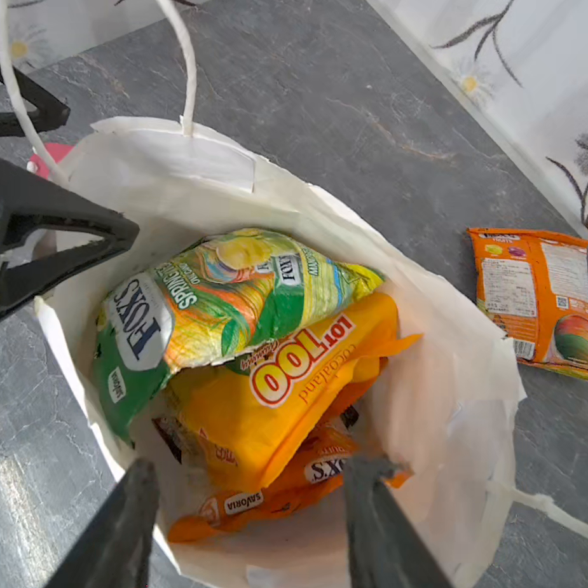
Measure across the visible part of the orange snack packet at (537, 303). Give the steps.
Real span ~ 14.3 cm
Opposite edges: (528, 230), (546, 369)
Apparent span = sqrt((546 - 528)**2 + (369 - 230)**2) = 140 px
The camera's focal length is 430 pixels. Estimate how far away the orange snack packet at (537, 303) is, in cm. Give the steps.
Distance = focal length * real span / apparent span = 430 * 14.3 / 140 = 43.9 cm
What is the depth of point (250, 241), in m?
0.263
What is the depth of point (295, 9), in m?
0.622
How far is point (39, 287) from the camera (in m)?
0.181
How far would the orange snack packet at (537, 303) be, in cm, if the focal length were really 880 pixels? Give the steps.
Distance = focal length * real span / apparent span = 880 * 14.3 / 140 = 89.9 cm
